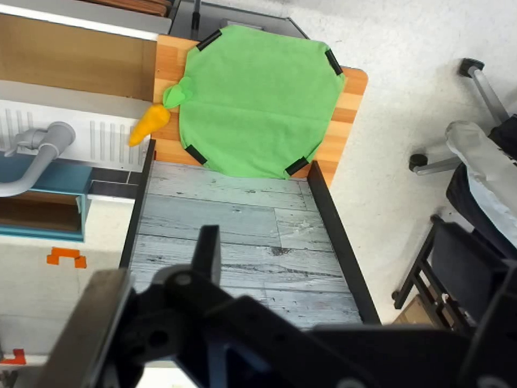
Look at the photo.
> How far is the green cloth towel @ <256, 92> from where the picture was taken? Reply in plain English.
The depth is 749 millimetres.
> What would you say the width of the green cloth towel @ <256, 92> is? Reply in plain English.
Maybe 314 millimetres.
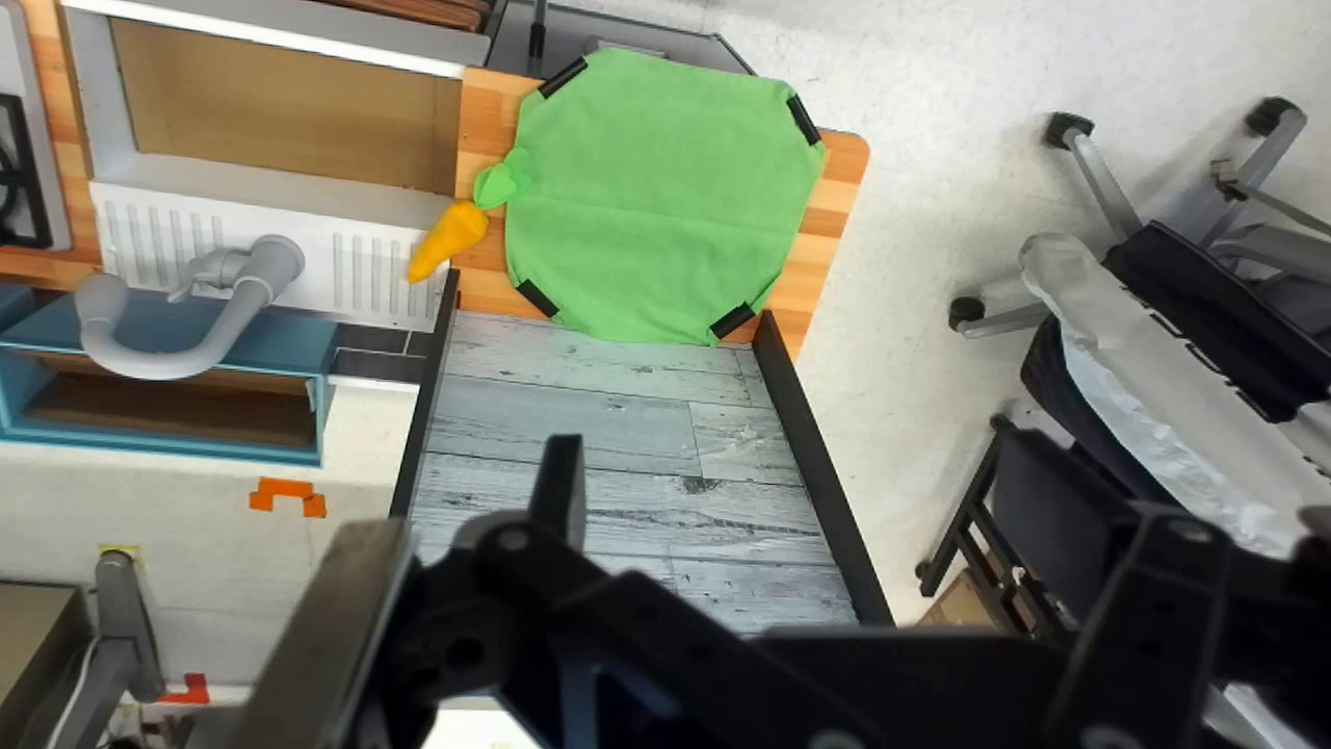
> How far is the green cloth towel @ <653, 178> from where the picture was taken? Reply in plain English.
The depth is 750 millimetres.
